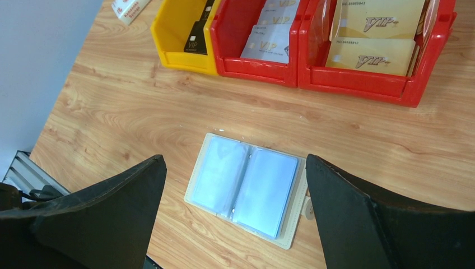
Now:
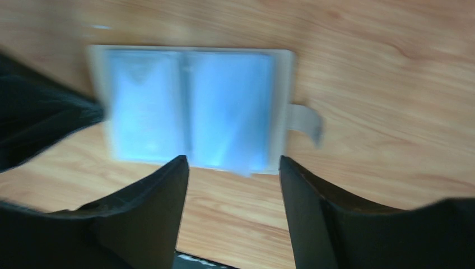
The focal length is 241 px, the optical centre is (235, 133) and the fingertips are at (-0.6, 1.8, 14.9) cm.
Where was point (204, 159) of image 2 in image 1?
[241, 218]
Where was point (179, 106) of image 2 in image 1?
[237, 178]
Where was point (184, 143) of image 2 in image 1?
[231, 202]
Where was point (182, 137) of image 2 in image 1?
[232, 198]
